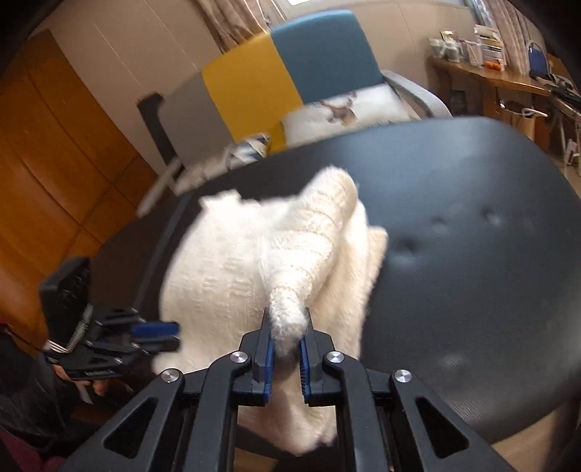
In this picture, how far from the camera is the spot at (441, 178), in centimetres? That's 26.4 cm.
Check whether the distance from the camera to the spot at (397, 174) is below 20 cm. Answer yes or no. No
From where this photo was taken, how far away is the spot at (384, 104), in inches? Roughly 23.8 in from the viewpoint.
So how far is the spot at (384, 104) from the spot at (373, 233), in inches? About 26.3 in, straight-line.
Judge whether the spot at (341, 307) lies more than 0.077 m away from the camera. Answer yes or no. Yes
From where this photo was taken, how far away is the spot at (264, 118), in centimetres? That's 89.5 cm.
